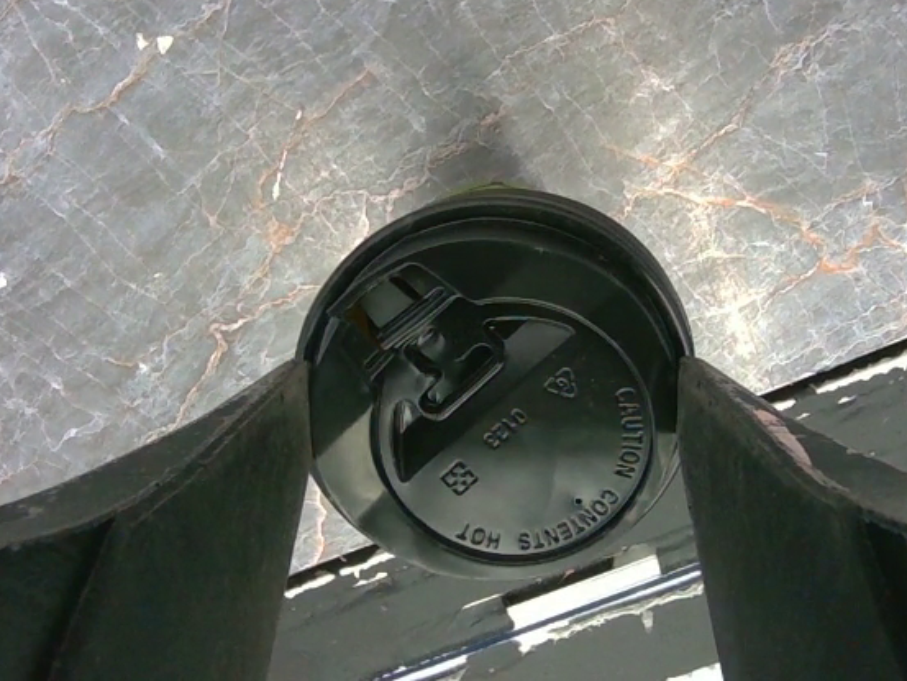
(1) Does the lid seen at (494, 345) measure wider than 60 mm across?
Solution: Yes.
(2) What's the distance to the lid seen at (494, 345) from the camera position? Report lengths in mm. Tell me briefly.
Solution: The z-distance from the camera to the lid seen at (494, 345) is 144 mm.
